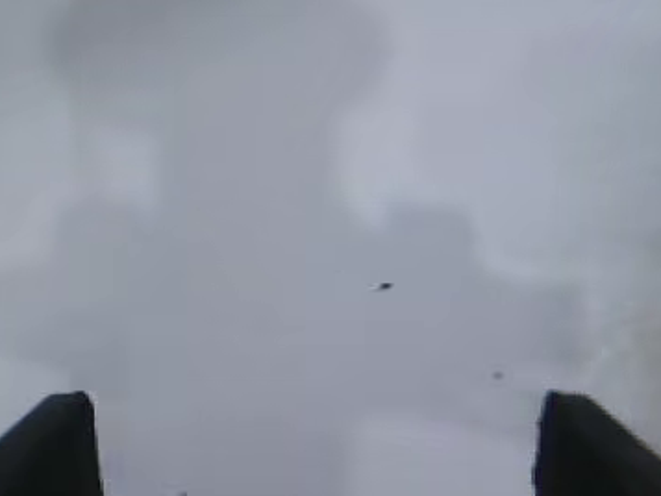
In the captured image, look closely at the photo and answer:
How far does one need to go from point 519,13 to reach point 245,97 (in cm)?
7.8

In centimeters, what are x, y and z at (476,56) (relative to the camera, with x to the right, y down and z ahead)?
(4.0, -5.2, 26.3)

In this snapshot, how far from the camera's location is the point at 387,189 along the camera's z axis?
267 mm

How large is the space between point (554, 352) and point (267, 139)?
100mm

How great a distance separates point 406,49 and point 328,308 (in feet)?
0.247

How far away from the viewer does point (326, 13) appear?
0.263 meters

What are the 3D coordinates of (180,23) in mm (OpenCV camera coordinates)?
(-42, -62, 265)

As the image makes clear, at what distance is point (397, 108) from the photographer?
0.869 ft

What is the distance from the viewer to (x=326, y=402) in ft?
0.895

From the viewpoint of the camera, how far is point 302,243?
0.269m

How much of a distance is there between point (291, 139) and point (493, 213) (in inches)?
2.35

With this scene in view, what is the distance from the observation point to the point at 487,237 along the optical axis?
0.267 m

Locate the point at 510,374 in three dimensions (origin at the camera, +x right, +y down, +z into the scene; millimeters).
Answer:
(51, 36, 270)

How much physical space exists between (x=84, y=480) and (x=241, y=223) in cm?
15.7

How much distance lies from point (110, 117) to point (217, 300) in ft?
0.196

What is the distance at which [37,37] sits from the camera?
10.48 inches

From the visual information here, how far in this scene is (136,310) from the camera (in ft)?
0.893

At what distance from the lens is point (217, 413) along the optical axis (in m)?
0.274
